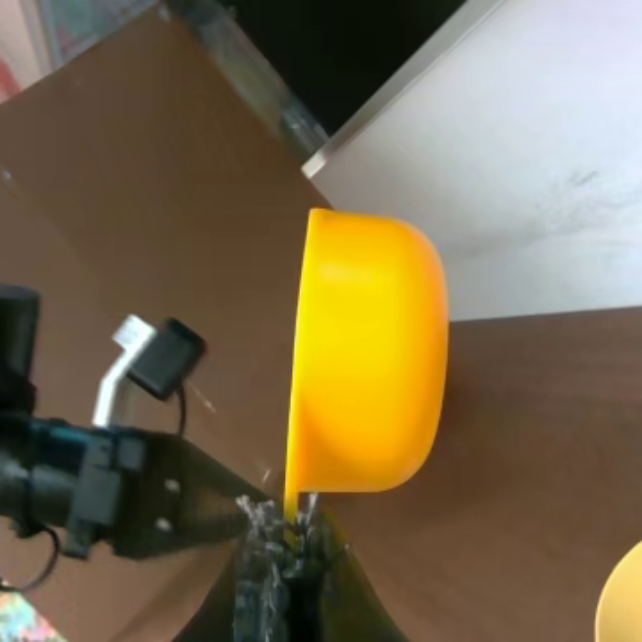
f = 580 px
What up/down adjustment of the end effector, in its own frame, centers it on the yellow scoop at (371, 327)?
You'd move 2.7 cm up.
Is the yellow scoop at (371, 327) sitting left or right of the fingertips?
The yellow scoop at (371, 327)? right.
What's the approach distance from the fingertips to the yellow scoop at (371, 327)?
Roughly 2.2 cm.
